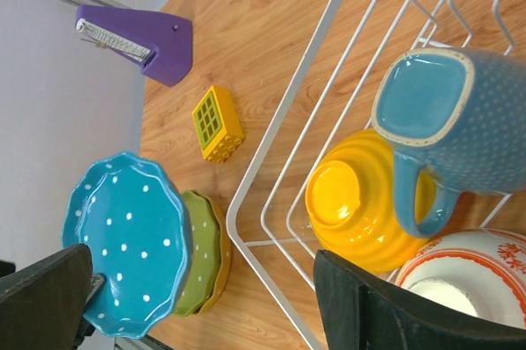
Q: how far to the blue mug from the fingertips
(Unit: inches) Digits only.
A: 5.8
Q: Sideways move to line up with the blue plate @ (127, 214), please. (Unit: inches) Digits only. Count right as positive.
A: -3.6
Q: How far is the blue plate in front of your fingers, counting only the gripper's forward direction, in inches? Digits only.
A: 6.9
